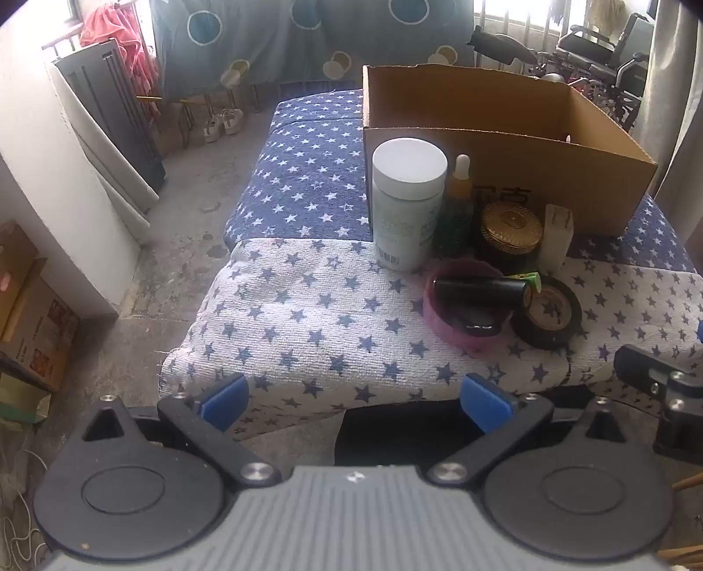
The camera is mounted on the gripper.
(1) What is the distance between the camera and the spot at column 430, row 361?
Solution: Approximately 23.7 cm.
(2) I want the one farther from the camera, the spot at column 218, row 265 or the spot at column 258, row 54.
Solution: The spot at column 258, row 54.
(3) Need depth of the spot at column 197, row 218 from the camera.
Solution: Approximately 115.2 cm.
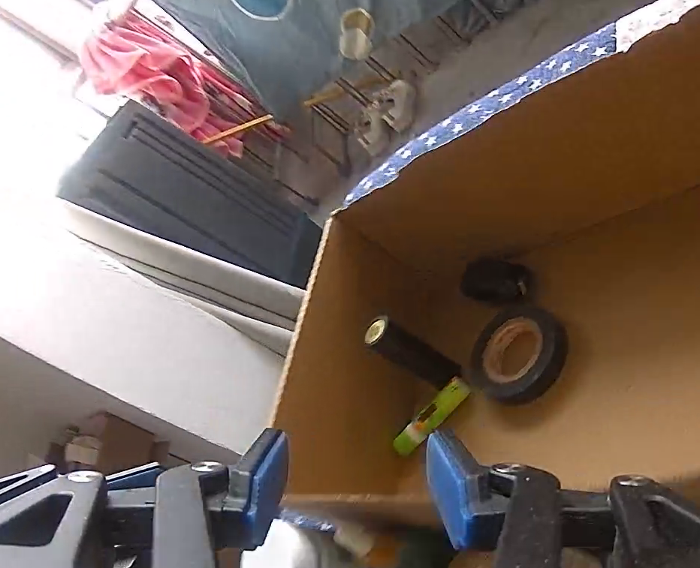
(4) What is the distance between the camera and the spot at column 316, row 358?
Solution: Approximately 38.1 cm.
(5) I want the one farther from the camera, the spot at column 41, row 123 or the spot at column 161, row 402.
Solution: The spot at column 41, row 123.
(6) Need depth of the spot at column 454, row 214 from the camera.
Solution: Approximately 39.4 cm.
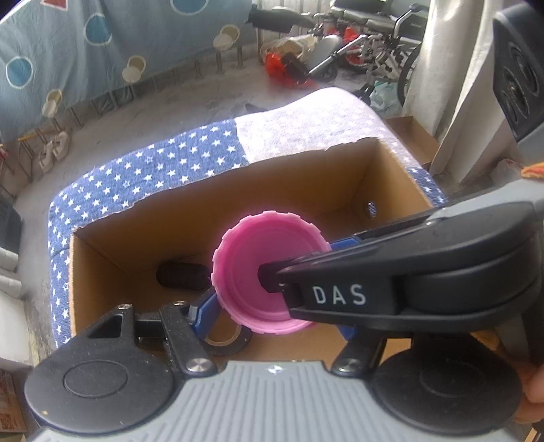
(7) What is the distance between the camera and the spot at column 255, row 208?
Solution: Approximately 25.8 cm.
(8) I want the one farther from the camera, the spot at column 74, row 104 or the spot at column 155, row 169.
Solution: The spot at column 74, row 104.
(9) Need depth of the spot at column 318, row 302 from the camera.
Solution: Approximately 9.3 cm.
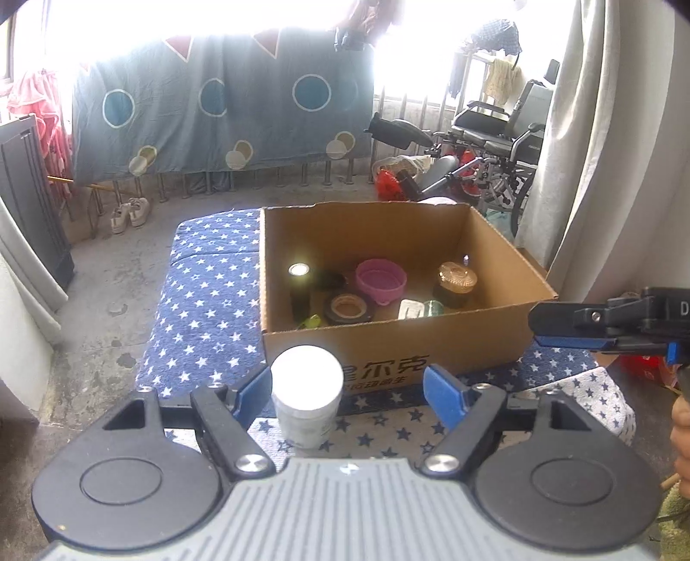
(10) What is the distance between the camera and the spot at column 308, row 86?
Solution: Approximately 150.5 cm.
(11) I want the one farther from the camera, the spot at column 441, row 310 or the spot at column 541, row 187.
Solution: The spot at column 541, row 187.
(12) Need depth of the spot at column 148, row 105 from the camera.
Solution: Approximately 126.5 cm.
